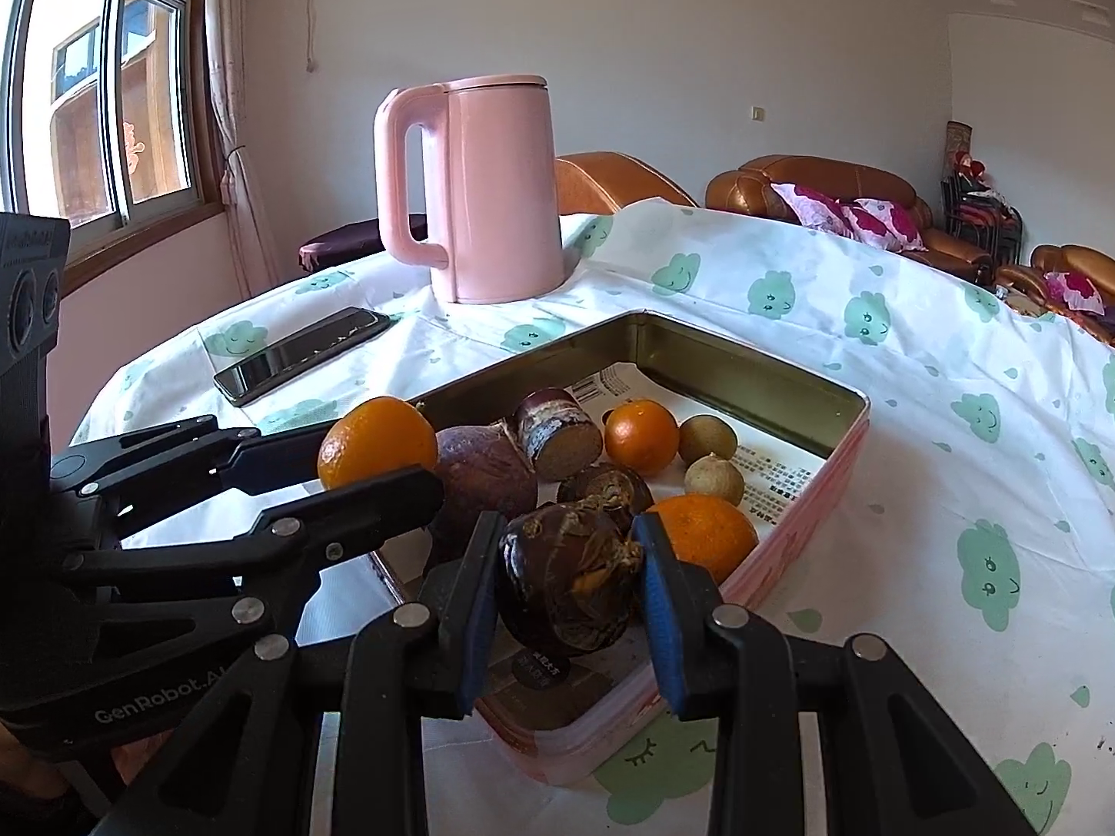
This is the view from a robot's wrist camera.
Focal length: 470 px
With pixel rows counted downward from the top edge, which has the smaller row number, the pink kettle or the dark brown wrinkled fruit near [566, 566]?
the pink kettle
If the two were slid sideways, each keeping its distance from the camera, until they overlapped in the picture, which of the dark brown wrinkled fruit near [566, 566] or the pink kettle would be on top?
the dark brown wrinkled fruit
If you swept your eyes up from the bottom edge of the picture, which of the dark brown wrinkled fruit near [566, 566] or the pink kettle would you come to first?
the dark brown wrinkled fruit
